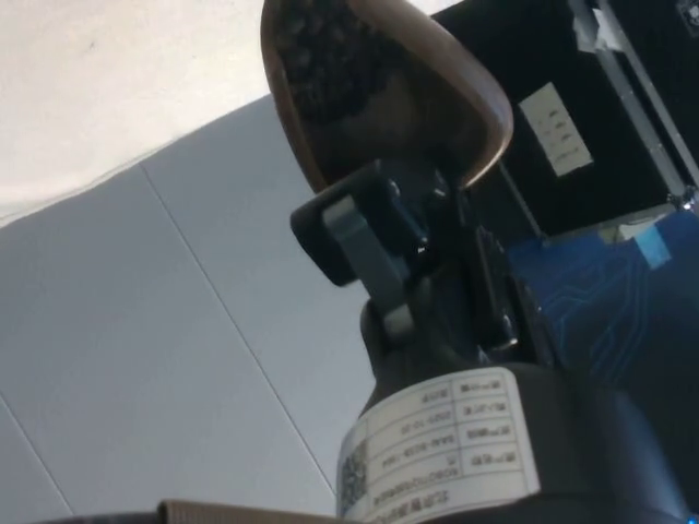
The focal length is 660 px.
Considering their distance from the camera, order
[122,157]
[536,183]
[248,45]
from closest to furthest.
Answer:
[248,45] → [122,157] → [536,183]

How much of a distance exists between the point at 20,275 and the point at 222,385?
0.405 m

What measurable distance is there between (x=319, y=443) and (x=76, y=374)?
1.523 feet

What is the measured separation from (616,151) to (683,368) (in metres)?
1.336

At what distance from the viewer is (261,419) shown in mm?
1271

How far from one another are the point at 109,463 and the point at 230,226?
0.481 meters

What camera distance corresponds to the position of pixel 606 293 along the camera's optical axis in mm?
2777

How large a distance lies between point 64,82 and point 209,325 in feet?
2.868

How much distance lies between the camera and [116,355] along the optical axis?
1.213 m

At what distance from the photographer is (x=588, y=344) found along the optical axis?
9.681 ft

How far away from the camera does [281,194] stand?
1.294 meters

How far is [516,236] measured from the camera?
9.441 feet

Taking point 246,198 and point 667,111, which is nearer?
point 246,198

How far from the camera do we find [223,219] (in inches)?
49.97

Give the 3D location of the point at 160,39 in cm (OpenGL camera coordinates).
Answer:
(-12.4, 15.1, -43.3)

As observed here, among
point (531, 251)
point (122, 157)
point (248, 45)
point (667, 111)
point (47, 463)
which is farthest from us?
point (531, 251)

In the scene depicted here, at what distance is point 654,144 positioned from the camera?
1.752m

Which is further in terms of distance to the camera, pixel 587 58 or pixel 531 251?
pixel 531 251

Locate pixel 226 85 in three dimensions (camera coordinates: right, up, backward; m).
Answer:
(-0.109, 0.164, -0.583)

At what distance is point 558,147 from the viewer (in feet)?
7.360

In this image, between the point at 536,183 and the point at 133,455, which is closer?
the point at 133,455

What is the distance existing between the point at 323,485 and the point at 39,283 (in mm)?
643

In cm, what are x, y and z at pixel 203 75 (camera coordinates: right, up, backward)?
(-11.8, 15.8, -53.2)
